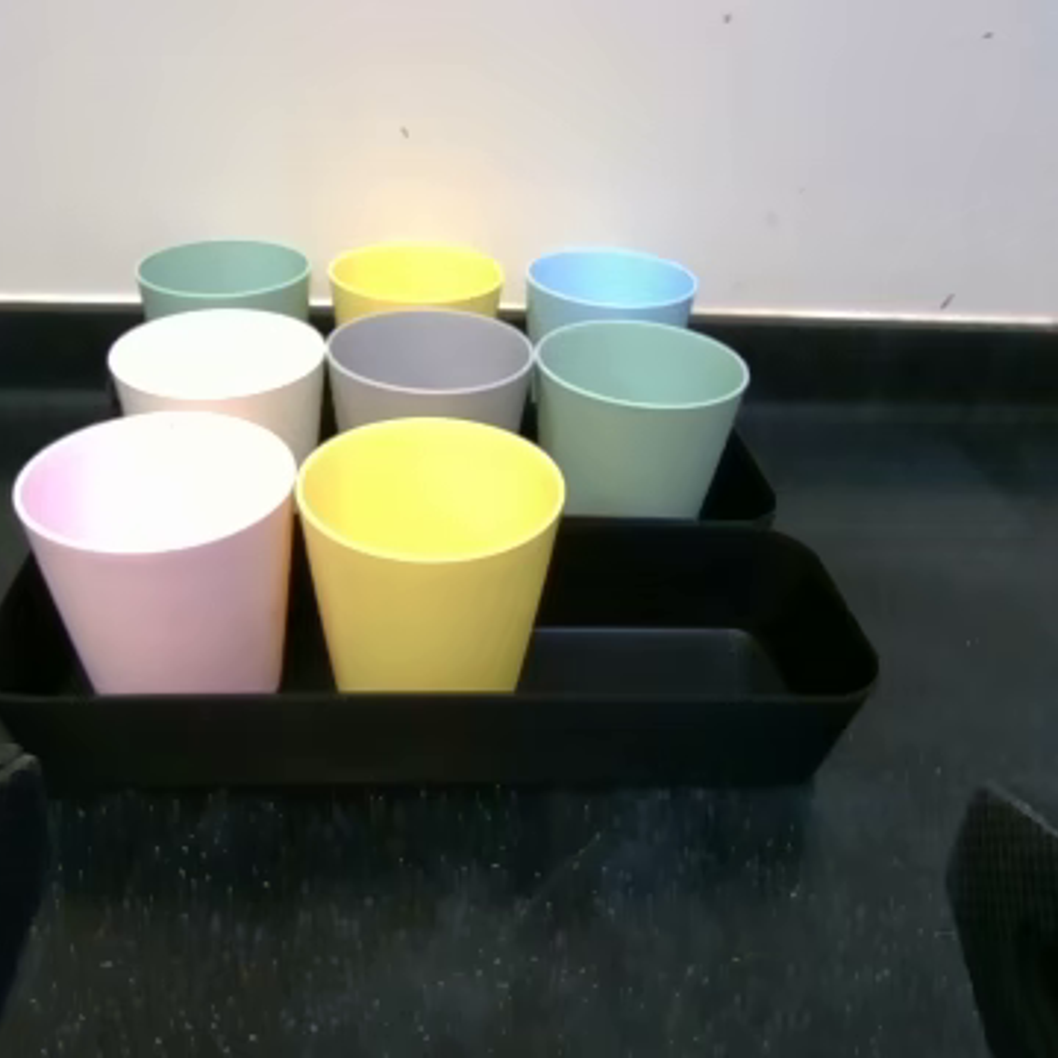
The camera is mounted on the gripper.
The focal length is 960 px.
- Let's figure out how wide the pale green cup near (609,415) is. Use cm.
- Somewhere near 6.3 centimeters.
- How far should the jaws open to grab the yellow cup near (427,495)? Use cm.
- Maybe 6.2 centimeters.
